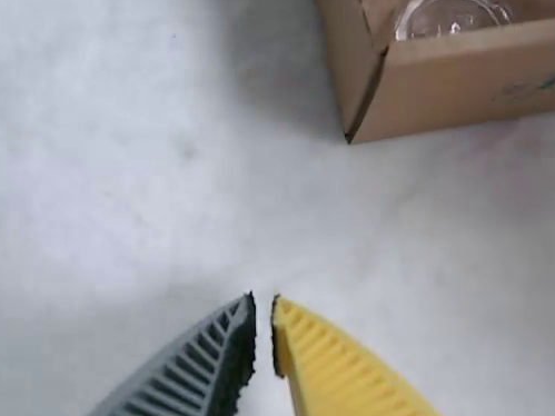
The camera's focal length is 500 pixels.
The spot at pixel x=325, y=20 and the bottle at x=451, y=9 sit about 4.3 centimeters from each other.
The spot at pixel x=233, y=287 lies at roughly 14.7 centimeters from the camera.
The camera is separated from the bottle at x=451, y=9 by 16.2 centimeters.
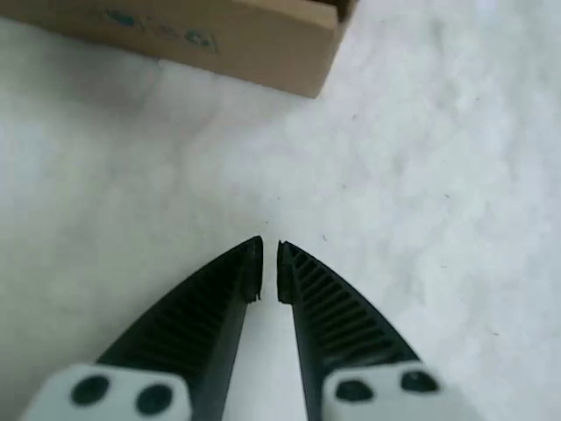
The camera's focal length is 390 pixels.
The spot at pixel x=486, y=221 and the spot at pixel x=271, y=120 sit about 9.2 centimeters from each other.
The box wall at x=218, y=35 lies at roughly 11.8 centimeters from the camera.
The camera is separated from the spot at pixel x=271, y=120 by 15.4 centimeters.
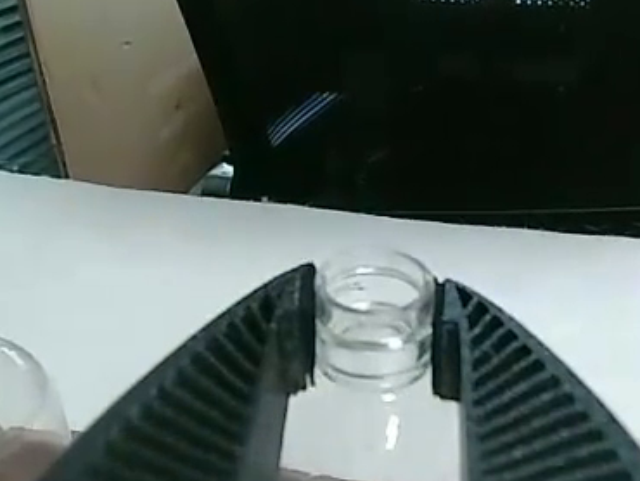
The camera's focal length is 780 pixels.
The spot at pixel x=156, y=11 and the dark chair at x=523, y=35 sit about 92.4 centimeters from each other.
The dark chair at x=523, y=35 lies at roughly 42.7 centimeters from the camera.
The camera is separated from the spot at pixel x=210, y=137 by 145.2 centimeters.
